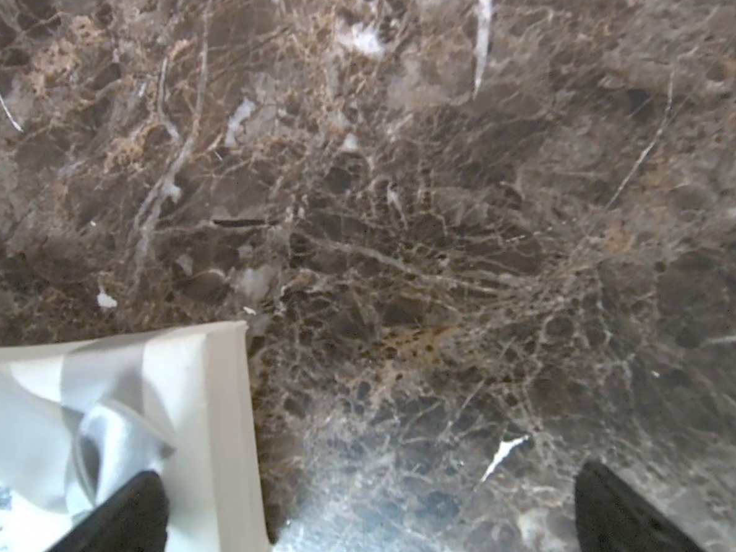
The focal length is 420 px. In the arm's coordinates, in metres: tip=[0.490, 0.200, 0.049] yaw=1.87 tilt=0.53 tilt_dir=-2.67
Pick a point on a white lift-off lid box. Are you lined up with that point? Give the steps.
White lift-off lid box: at (10, 400)
Where the gripper would land: (383, 434)
Gap right in the picture ≈ -0.087 m
Gap up in the picture ≈ 0.017 m
Picture right, in the arm's axes = (cos(yaw), sin(yaw)) = (cos(1.87), sin(1.87)) = (-0.295, 0.956)
Picture up, in the arm's axes = (-sin(yaw), cos(yaw)) = (-0.956, -0.295)
Move = gap right × picture right + gap up × picture up = -0.087 × (-0.295, 0.956) + 0.017 × (-0.956, -0.295) = (0.009, -0.088) m
Goal = tip + move = (0.490, 0.200) + (0.009, -0.088) = (0.499, 0.112) m
Distance to move = √(0.009² + (-0.088)²) = 0.088 m
Lined up (within 0.02 m)? 0.088 ≥ 0.02, so no
